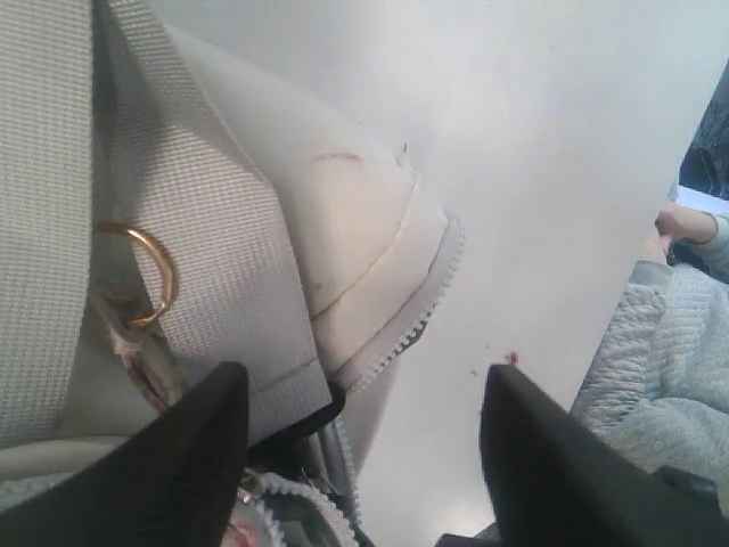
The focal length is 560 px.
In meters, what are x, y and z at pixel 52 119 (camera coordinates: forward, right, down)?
(0.114, -0.063, -0.026)

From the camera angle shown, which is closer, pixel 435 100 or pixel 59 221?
pixel 59 221

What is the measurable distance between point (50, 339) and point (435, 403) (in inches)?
10.12

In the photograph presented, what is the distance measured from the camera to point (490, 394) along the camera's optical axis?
11.5 cm

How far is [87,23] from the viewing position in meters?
0.108

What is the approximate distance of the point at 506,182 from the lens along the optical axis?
297 millimetres

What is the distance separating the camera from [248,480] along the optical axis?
0.144 m

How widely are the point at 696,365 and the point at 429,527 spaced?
48.1 cm

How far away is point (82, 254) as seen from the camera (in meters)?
0.128

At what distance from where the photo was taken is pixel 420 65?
0.734 feet

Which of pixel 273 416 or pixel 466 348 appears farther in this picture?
pixel 466 348

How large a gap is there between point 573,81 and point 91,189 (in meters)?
0.256

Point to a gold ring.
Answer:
(147, 275)

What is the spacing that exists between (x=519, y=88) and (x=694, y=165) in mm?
2291

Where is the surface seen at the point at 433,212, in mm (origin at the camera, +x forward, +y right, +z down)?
(184, 23, -12)

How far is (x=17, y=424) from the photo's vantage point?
13.5 centimetres

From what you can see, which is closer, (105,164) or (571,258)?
(105,164)

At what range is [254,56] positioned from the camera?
17.6 cm
